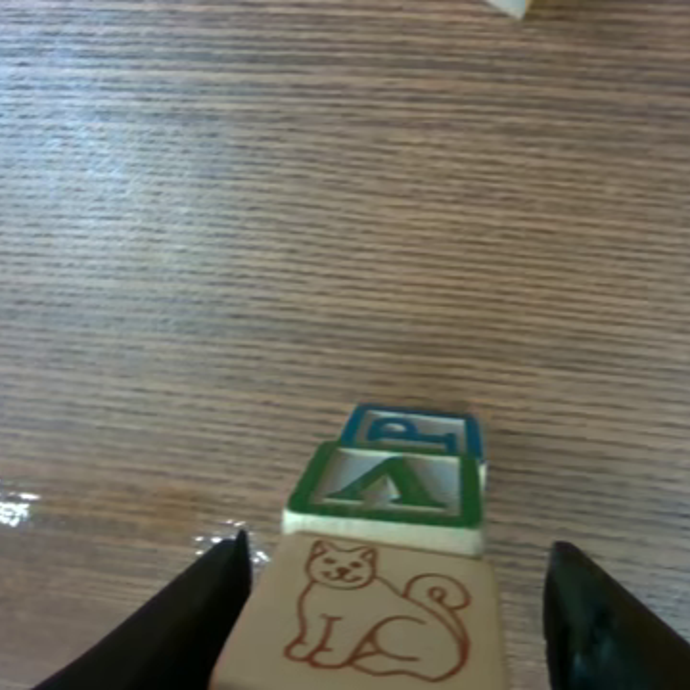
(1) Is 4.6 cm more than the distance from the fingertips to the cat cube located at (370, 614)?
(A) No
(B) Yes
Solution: B
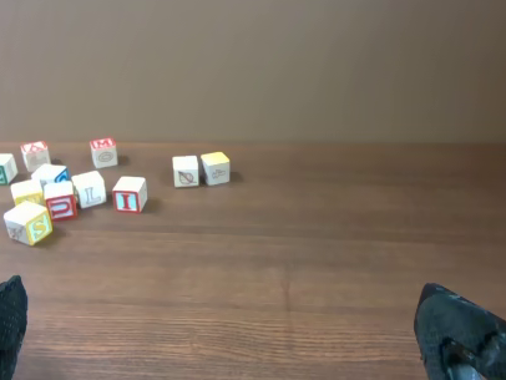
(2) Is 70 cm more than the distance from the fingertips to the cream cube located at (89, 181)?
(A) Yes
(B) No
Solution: A
